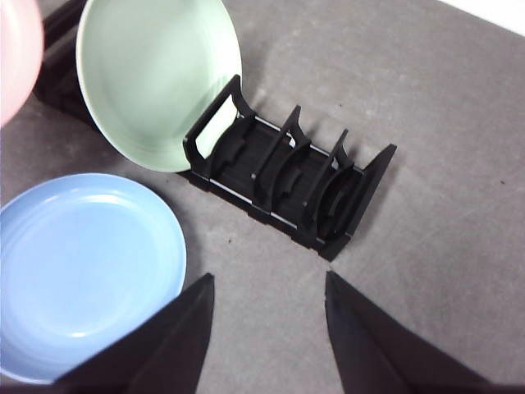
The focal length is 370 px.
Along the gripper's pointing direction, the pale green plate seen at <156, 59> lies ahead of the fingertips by 0.301 m.
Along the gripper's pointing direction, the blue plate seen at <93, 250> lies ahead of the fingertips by 0.230 m.
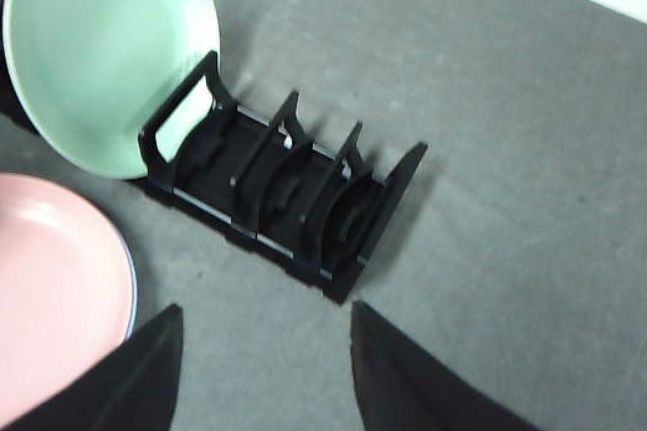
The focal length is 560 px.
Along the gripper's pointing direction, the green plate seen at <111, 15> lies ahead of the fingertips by 0.348 m.
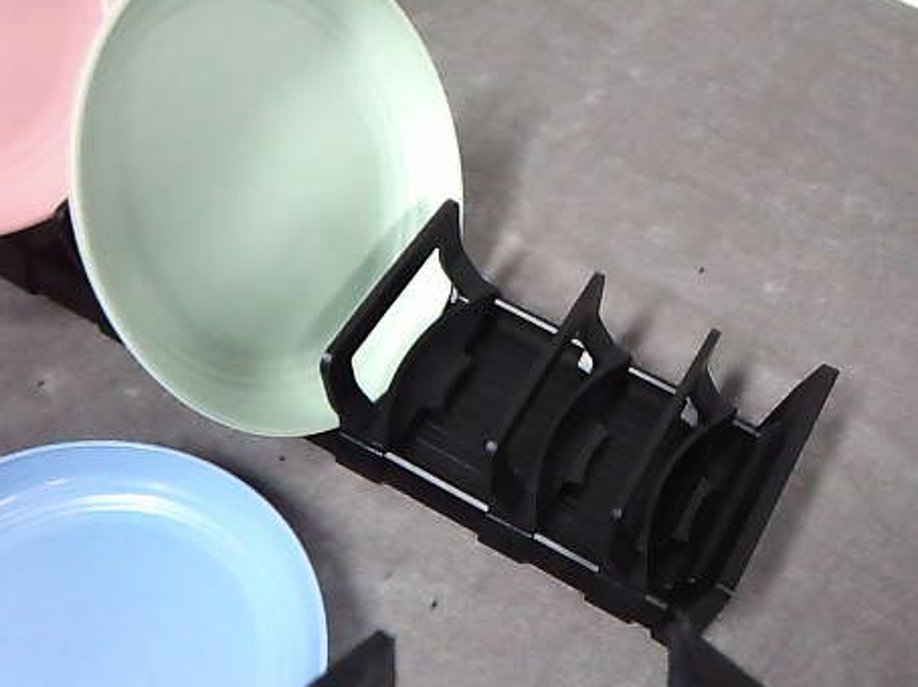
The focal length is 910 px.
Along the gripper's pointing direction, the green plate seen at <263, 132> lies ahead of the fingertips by 0.306 m.
